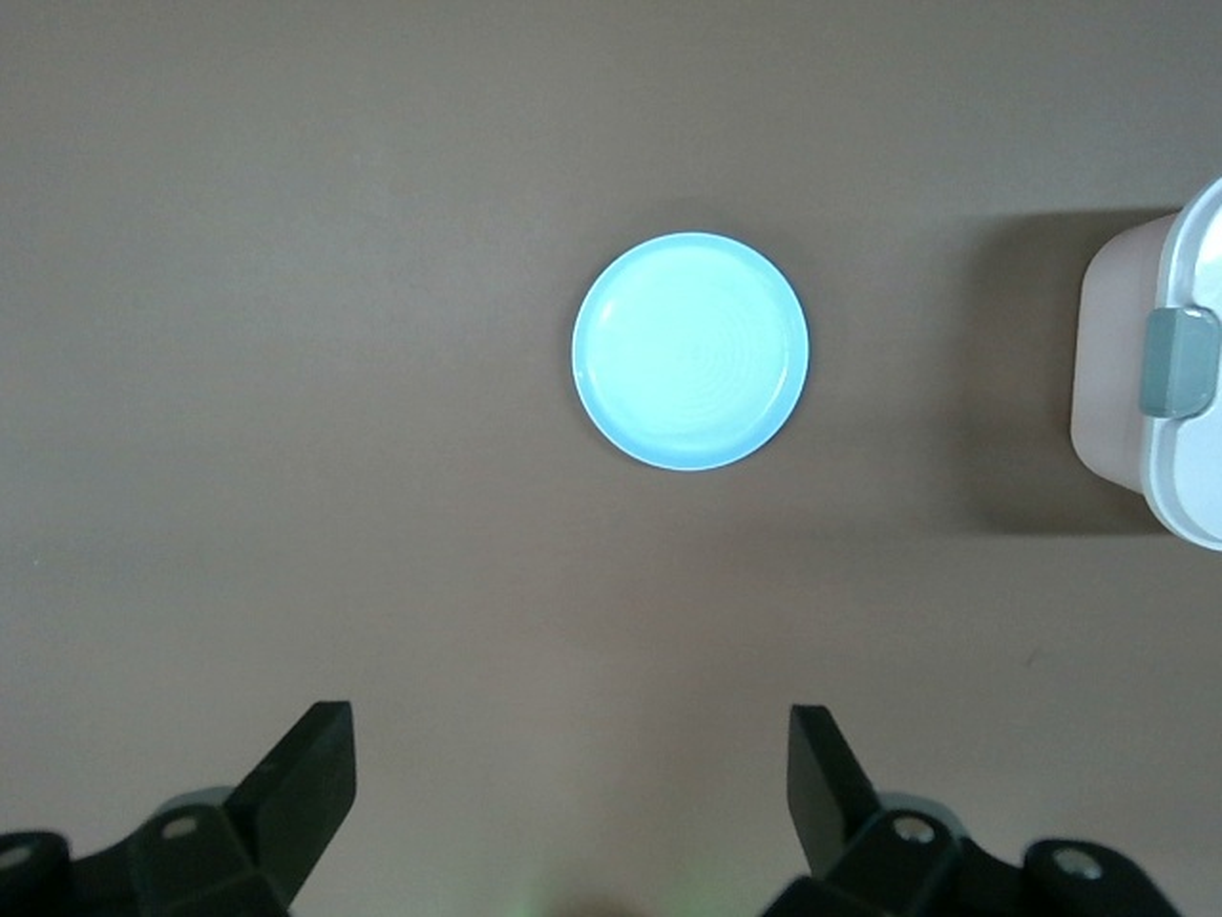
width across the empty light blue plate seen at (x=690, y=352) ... 18.5 centimeters
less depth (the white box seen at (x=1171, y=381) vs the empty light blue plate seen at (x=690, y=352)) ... the white box
